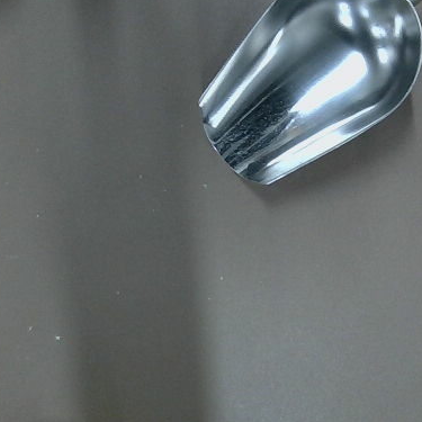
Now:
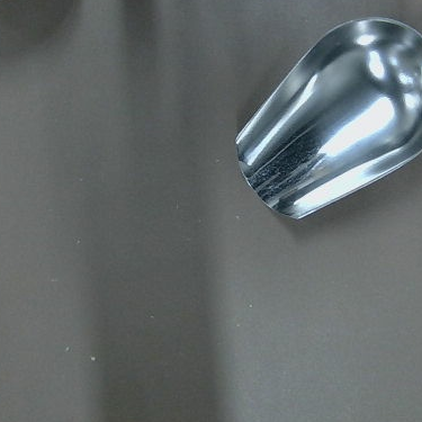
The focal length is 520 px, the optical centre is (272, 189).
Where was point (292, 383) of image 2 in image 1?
[267, 356]
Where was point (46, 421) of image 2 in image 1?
[11, 404]
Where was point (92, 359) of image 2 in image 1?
[58, 339]
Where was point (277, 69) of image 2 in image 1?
[243, 26]
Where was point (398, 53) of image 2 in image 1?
[370, 3]
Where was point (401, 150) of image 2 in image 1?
[375, 107]
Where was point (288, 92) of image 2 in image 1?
[253, 49]
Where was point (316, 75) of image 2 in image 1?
[283, 30]
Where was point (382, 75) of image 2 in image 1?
[353, 28]
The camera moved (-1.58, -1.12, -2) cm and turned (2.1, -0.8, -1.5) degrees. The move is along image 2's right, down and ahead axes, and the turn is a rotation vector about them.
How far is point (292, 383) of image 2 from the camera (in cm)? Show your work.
Same point in image 1: (267, 356)
Lens distortion: small
Corrected for the turn = (267, 356) rotated by (-2.1, 0.8, 1.5) degrees = (270, 377)
Shift in x = 270 - 292 = -22 px
Pixels from centre = 270 - 272 = -2 px
Depth = (focal length * move right - pixels from centre * move ahead) / shift = (520 * (-1.58) - (-2) * (-2)) / (-22) = (-821.6 - 4) / (-22) = -825.6 / (-22) = 37.5 cm
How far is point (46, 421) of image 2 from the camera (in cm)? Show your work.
Same point in image 1: (11, 404)
Lens distortion: small
Corrected for the turn = (11, 404) rotated by (-2.1, 0.8, 1.5) degrees = (10, 418)
Shift in x = 10 - 46 = -36 px
Pixels from centre = 10 - 272 = -262 px
Depth = (focal length * move right - pixels from centre * move ahead) / shift = (520 * (-1.58) - (-262) * (-2)) / (-36) = (-821.6 - 524) / (-36) = -1345.6 / (-36) = 37.4 cm
